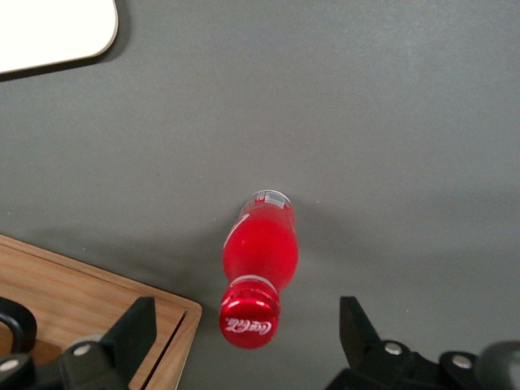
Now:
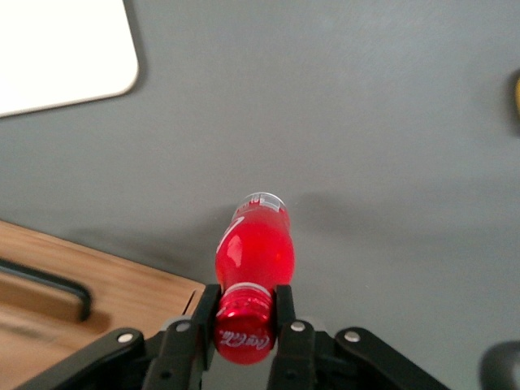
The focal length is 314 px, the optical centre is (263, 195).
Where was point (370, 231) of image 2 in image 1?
[416, 240]
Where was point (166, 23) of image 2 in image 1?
out of view
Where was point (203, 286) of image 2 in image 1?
[198, 306]
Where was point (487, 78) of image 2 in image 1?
out of view
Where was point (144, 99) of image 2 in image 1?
[126, 64]
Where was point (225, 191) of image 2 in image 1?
[228, 184]
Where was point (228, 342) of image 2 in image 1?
moved
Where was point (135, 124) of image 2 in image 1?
[115, 97]
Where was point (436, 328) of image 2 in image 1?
hidden
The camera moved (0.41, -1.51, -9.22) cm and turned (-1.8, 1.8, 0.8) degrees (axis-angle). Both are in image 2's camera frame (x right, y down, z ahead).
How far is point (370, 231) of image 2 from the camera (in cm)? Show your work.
Same point in image 1: (416, 240)
Lens distortion: small
Without the rotation = (416, 240) rotated by (1.8, -1.8, -0.8) degrees = (404, 227)
Disparity in x = 404 − 370 = 34 px
Pixels from centre = 404 − 263 = 141 px
Depth = (focal length × move right − pixels from centre × move ahead) / disparity = (314 × 0.41 − 141 × (-9.22)) / 34 = (128.74 − (-1300.02)) / 34 = 1428.76 / 34 = 42.0 cm
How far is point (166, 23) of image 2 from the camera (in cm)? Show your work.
Same point in image 1: out of view, so can't triangulate
Estimated depth ≈ 35.7 cm
